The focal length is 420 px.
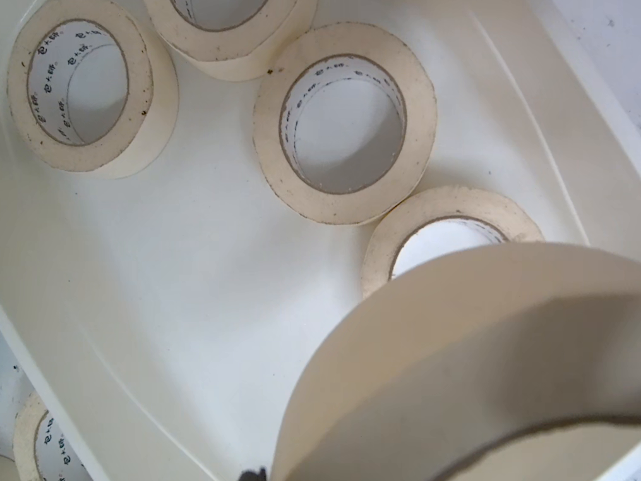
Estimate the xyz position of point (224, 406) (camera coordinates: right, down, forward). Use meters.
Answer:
(-0.073, 0.118, 0.318)

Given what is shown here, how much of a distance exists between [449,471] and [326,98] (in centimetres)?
26.8

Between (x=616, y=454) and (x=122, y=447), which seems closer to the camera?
(x=616, y=454)

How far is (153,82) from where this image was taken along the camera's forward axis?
0.941ft

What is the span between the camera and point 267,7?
0.888ft

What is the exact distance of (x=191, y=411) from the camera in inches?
12.50

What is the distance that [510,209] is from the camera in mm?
249

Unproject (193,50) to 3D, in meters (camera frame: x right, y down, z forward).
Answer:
(-0.083, -0.116, 0.281)

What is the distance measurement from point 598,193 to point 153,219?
0.29 m

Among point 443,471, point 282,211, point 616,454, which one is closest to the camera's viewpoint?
point 443,471

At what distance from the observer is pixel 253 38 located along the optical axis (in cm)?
27.2

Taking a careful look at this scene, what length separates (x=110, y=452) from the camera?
248 mm

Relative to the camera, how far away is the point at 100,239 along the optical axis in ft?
1.09

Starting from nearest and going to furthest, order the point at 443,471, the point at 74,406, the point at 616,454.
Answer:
the point at 443,471 < the point at 616,454 < the point at 74,406

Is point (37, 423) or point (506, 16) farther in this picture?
point (37, 423)

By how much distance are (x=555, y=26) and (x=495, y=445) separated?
0.20 metres

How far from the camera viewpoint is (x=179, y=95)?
32.0 cm

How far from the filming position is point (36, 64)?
12.05 inches

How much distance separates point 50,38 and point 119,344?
0.689 ft

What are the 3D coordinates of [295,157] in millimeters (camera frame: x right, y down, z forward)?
(-18, -53, 297)

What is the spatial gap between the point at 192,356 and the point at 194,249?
0.250 feet

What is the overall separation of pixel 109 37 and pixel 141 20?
26 mm

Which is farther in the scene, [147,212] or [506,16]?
[147,212]
